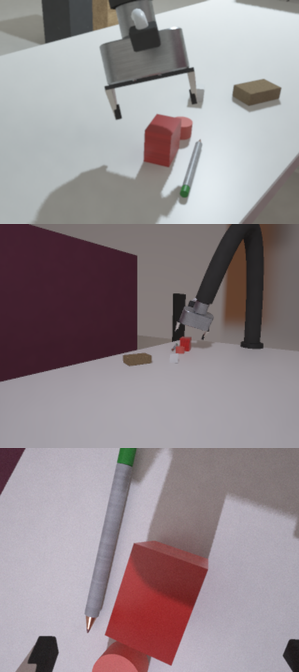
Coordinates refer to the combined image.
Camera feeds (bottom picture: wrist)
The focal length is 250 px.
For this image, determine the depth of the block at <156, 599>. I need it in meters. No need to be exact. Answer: It's about 0.12 m away.
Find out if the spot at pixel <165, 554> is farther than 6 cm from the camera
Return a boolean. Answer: True
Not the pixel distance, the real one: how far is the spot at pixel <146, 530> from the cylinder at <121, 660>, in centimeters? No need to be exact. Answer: It comes to 9 cm.
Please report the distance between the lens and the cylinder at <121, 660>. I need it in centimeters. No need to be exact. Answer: It's 16 cm away.
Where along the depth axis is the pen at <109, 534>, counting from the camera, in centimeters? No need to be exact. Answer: Looks like 16 cm.
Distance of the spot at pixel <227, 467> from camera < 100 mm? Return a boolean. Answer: False
